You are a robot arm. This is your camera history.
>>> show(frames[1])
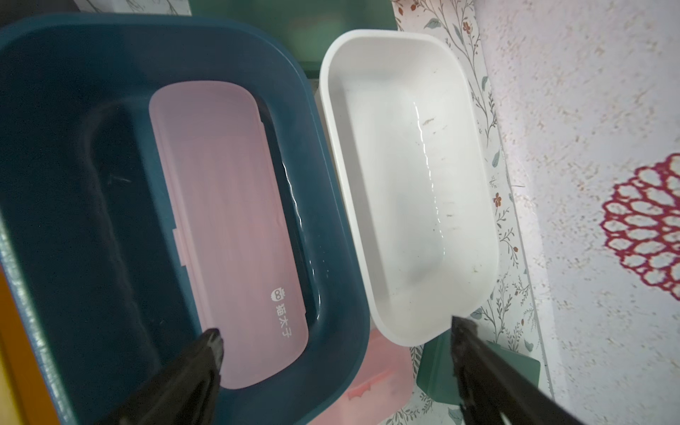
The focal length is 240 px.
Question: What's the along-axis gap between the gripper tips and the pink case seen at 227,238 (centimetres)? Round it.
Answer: Approx. 9 cm

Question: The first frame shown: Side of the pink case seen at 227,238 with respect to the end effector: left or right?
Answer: Left

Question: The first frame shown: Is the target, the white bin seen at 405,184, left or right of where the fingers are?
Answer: Right

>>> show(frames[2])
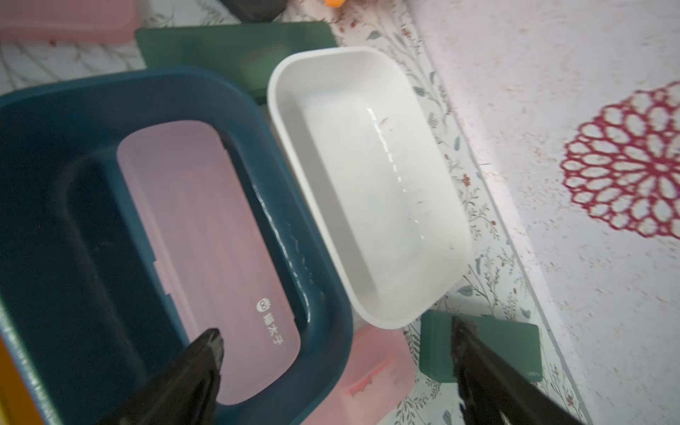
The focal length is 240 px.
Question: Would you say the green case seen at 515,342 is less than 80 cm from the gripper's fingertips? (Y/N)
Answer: Y

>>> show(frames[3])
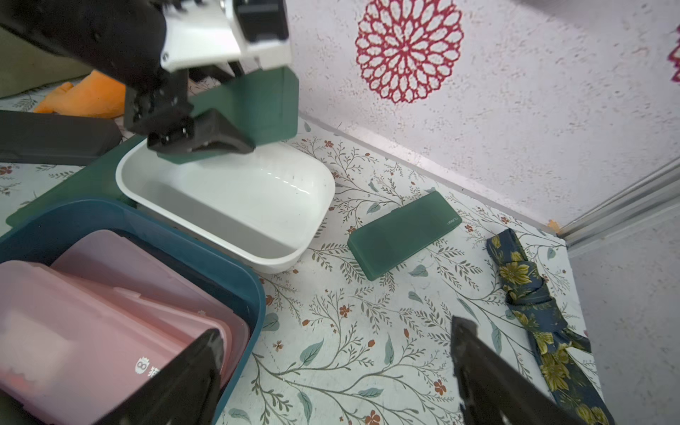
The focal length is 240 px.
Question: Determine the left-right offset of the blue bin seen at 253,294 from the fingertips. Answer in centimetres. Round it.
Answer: 9 cm left

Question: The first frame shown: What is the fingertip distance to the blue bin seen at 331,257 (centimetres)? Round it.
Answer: Approx. 10 cm

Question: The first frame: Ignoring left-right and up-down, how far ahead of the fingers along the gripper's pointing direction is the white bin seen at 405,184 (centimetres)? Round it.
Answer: Approx. 20 cm

